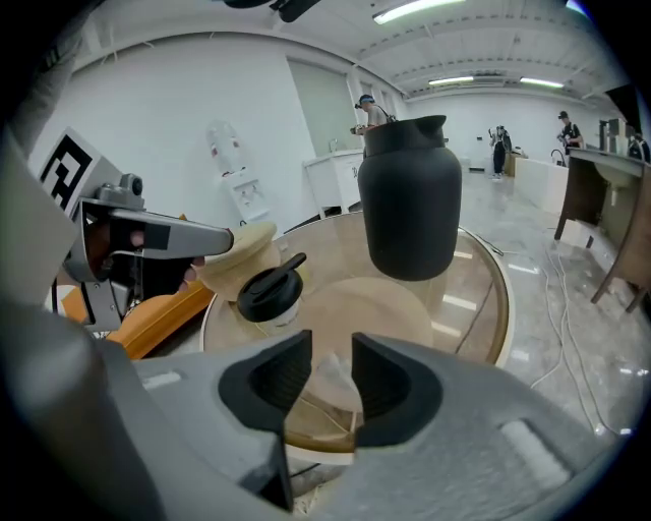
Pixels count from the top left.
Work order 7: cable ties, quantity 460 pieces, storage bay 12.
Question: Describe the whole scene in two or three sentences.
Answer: A gripper with dark fingertips reaches toward a table that holds a dark pitcher-like vessel and a small container with a black lid. On the left, a hand is near a second gripper-like device carrying a black-and-white marker. Behind them is a bright, white-walled room with a water dispenser, ceiling lights, cables on the floor and a few people.

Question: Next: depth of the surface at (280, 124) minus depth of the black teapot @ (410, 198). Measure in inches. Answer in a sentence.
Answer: That's about 50.8 inches.

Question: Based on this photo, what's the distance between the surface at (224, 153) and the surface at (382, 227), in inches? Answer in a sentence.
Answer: It's about 59.4 inches.

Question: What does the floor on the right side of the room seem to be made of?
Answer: It seems to be made of polished stone or glossy tile.

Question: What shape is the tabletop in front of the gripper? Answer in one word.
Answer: Round

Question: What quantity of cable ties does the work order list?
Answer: The work order lists 460 pieces of cable ties.

